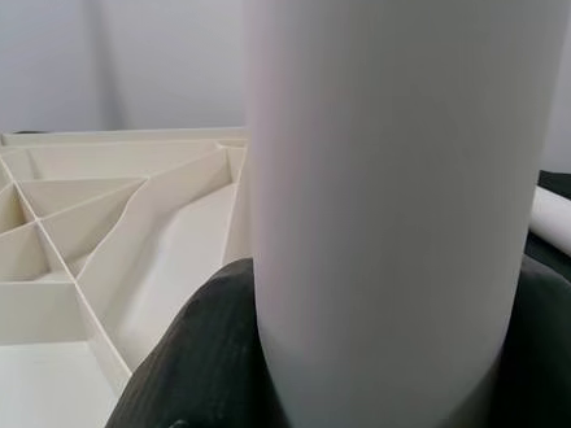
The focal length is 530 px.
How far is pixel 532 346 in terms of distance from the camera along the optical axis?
0.198ft

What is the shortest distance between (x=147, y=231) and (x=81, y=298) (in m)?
0.12

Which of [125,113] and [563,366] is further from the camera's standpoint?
[125,113]

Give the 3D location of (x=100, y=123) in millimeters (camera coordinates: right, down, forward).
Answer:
(-254, -124, 748)

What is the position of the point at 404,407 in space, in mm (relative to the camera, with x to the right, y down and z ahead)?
(14, 23, 60)

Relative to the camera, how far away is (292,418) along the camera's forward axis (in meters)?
0.07

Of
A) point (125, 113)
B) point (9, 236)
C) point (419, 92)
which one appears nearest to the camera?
point (419, 92)

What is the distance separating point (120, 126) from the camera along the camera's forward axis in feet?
2.42

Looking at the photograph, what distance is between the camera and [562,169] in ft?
1.88

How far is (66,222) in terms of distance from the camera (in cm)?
37.4

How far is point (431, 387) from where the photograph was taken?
5.9 cm

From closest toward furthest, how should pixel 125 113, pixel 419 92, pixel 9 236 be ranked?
pixel 419 92 → pixel 9 236 → pixel 125 113

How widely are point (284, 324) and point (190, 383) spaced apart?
13 mm

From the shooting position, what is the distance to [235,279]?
7.2 centimetres

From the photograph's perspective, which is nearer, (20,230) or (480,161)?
(480,161)

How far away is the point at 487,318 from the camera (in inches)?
2.33

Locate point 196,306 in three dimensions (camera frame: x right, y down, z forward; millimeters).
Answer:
(-11, 12, 68)

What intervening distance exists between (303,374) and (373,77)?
0.115ft

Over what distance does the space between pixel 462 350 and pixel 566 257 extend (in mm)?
466

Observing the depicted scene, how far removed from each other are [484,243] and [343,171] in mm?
17

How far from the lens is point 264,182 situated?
60 millimetres
